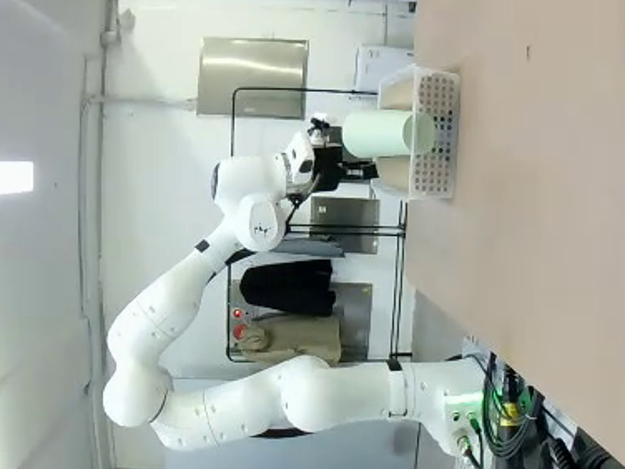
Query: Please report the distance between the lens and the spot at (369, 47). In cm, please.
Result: 405.1
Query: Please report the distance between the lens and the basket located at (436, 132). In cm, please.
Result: 88.9
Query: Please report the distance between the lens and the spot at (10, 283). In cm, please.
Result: 294.6
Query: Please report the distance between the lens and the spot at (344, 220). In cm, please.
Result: 429.6
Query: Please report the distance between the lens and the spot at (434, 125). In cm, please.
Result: 88.6
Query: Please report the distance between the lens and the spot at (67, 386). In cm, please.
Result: 369.1
